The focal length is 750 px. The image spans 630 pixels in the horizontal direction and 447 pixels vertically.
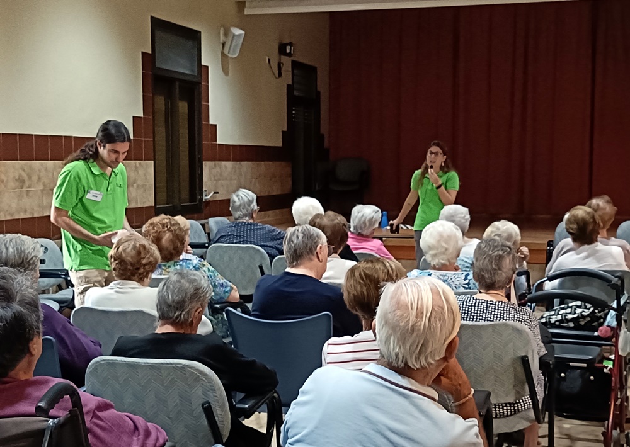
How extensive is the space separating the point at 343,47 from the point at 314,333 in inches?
365

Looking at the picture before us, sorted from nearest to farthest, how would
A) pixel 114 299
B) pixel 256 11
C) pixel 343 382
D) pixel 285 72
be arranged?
pixel 343 382, pixel 114 299, pixel 256 11, pixel 285 72

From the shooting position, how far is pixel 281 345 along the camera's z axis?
295 cm

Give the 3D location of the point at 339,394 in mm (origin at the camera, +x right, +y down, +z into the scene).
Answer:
(50, 342, 1510)

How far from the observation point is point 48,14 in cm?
563

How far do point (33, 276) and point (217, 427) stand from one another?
108 cm

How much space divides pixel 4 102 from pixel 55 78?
0.64 meters

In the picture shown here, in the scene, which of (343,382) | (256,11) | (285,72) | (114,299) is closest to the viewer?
(343,382)

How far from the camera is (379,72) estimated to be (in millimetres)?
11539

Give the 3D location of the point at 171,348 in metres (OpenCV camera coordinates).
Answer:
(-0.44, 0.39, 2.32)

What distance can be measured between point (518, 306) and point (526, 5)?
8979 millimetres

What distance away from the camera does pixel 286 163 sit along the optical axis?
406 inches

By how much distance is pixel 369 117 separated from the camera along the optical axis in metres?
11.7

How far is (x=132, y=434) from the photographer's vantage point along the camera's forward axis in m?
1.89

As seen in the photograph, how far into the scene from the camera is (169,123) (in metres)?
7.65

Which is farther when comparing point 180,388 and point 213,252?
point 213,252

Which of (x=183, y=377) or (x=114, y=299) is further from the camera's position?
(x=114, y=299)

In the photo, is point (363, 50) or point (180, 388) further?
point (363, 50)

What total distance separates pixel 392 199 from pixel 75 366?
9425 mm

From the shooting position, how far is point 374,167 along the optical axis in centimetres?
1177

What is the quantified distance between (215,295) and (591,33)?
871 cm

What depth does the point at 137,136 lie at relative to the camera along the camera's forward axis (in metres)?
6.91

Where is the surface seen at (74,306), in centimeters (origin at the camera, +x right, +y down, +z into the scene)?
(-151, 52, 473)
